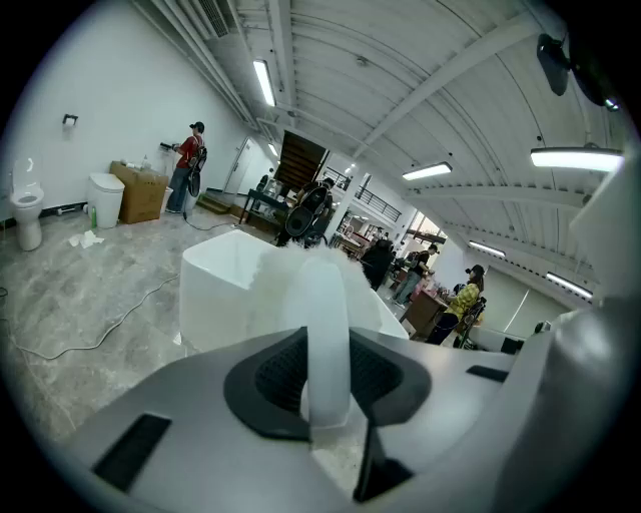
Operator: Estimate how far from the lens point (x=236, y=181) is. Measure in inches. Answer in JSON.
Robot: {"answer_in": 176.9}
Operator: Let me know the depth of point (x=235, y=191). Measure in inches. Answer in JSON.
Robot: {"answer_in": 187.1}
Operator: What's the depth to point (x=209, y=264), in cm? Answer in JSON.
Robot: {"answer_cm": 79.6}
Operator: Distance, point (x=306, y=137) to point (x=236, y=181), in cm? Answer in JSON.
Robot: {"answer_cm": 291.4}
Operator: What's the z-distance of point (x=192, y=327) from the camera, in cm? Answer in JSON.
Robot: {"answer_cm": 65.2}
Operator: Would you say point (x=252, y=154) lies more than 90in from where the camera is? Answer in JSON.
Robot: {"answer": true}
